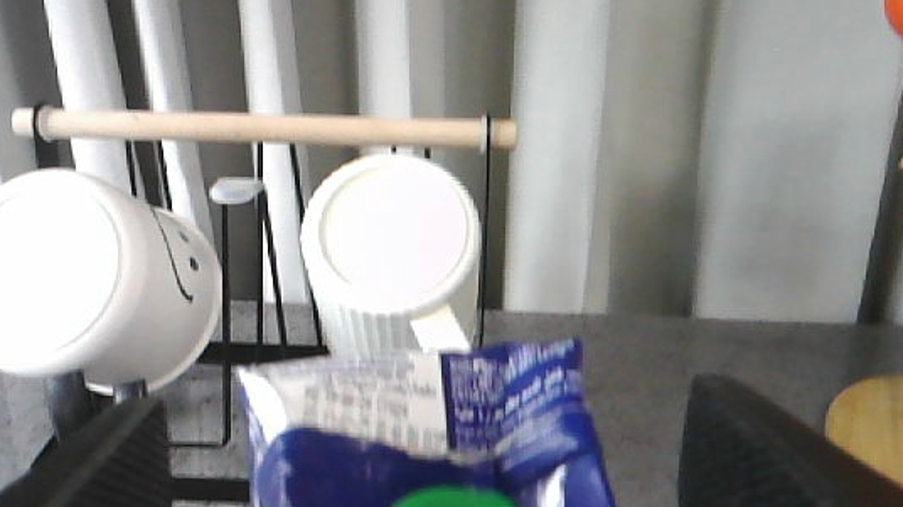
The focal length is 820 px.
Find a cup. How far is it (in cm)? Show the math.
Position in the image: (73, 275)
Edge pixels: (67, 371), (105, 182)
Size in pixels = sqrt((105 - 67)^2 + (371 - 182)^2) = 193 px
Actual size ≈ 7.7 cm
Depth = focal length * actual size / size in pixels = 820 * 7.7 / 193 = 32.7 cm
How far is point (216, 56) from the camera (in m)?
0.55
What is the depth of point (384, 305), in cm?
32.6
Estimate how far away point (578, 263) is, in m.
0.57
